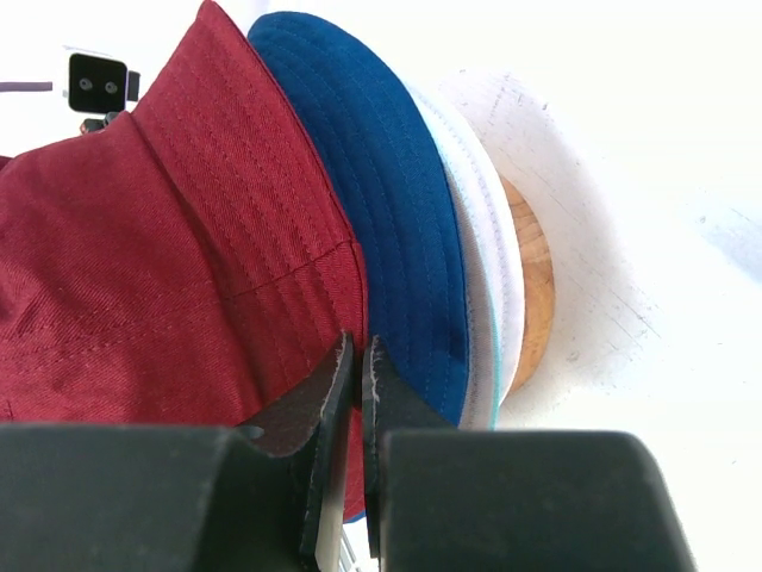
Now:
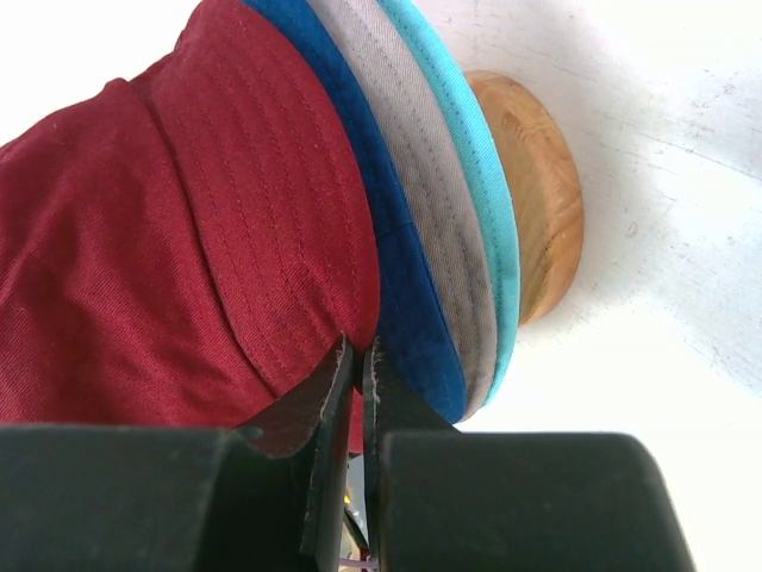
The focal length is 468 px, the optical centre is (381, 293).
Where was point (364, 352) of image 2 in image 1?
on the gripper
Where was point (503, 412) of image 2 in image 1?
hidden
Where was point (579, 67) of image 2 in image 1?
[571, 207]
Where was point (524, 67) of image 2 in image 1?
[522, 181]
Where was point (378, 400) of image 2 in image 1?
on the gripper
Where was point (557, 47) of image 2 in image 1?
[557, 181]
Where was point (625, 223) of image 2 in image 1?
[569, 348]
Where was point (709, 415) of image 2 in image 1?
hidden
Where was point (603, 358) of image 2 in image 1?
hidden
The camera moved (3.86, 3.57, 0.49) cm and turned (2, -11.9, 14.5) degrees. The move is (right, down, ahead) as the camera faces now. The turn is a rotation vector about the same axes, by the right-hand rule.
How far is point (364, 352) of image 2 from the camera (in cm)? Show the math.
Same point in image 1: it moves with the camera, so can't triangulate
Depth by eye ≈ 12.9 cm
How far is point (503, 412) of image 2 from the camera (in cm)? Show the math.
Same point in image 1: hidden, so can't triangulate
Depth by eye ≈ 35.0 cm
